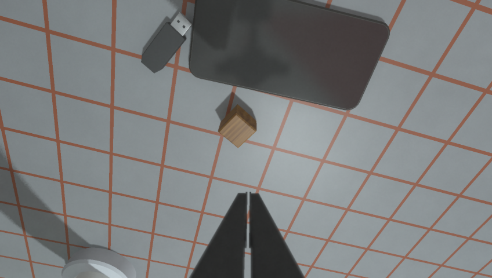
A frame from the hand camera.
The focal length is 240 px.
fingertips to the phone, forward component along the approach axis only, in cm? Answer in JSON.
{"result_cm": 11.8}
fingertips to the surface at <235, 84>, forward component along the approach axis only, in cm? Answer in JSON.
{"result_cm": 11.8}
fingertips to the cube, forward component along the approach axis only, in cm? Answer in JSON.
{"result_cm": 10.2}
